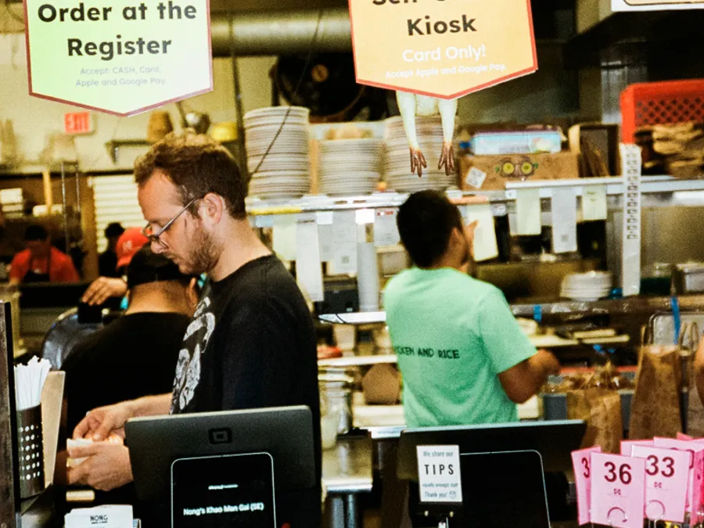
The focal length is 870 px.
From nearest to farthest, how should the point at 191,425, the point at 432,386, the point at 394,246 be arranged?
the point at 191,425 < the point at 432,386 < the point at 394,246

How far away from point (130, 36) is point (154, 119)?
499cm

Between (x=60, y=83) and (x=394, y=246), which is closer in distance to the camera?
(x=60, y=83)

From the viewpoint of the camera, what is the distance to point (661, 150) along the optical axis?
4392 mm

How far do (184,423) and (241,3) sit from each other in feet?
17.0

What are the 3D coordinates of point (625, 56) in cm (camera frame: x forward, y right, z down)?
(618, 190, -144)

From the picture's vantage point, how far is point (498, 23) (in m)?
2.30

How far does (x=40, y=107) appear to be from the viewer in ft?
28.8

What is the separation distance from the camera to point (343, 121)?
7065 millimetres

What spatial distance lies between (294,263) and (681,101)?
2809mm

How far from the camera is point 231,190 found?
2431 millimetres

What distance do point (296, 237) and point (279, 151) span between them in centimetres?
42

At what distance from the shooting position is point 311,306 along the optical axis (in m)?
4.38

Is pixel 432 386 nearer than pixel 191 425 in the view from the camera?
No

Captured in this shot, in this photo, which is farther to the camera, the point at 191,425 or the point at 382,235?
the point at 382,235

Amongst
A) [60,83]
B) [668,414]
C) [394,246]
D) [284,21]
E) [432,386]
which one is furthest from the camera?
[284,21]

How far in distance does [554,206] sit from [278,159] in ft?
4.52

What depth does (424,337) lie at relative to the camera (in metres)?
3.30

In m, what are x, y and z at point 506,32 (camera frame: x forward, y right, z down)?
(2.30, 0.40, -0.61)

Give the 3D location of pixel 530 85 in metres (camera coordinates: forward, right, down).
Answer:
(6.67, 1.35, -1.35)

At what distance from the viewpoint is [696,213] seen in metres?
6.13

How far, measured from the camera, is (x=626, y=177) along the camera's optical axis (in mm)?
4351

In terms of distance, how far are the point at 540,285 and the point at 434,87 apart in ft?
13.5
